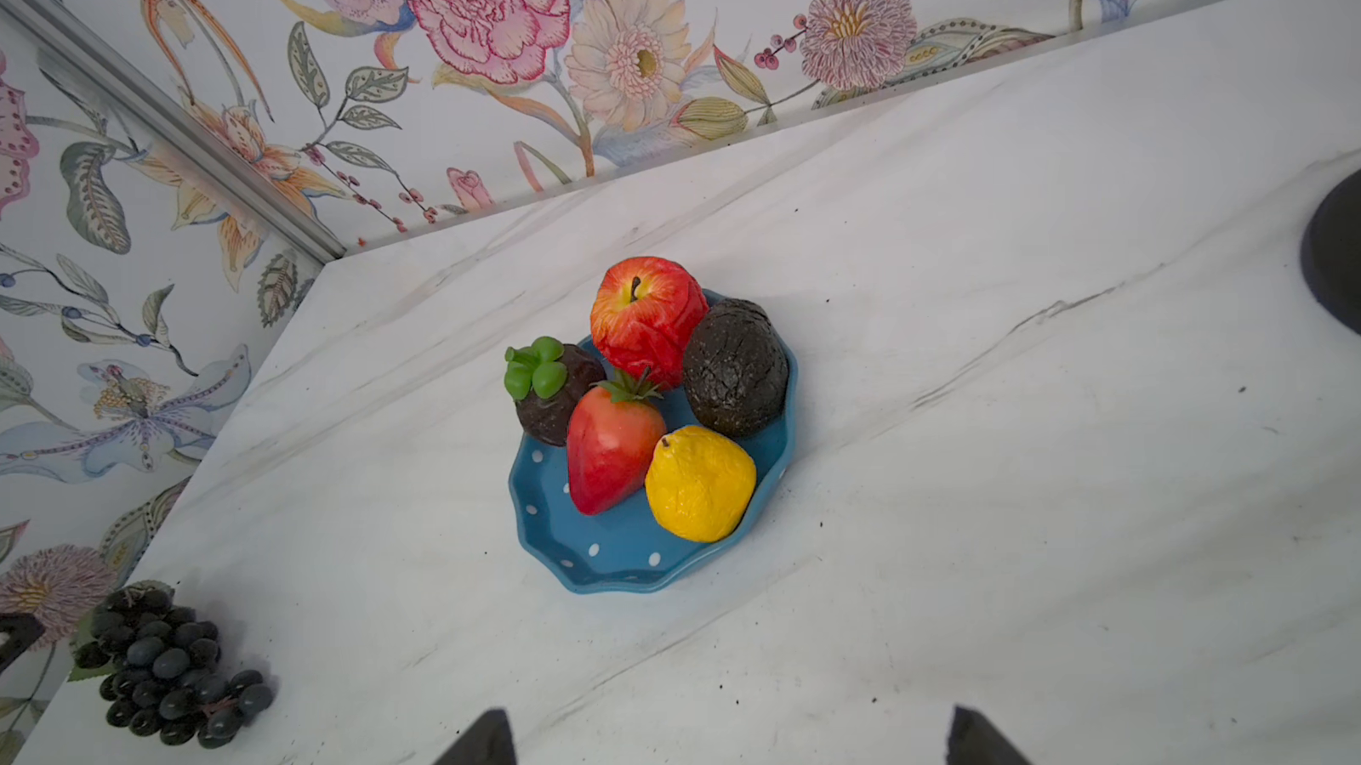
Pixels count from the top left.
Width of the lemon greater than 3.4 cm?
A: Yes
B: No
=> A
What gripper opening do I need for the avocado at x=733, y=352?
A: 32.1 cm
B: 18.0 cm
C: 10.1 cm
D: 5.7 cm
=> D
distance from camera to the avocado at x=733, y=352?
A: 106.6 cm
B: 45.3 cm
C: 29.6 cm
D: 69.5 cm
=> C
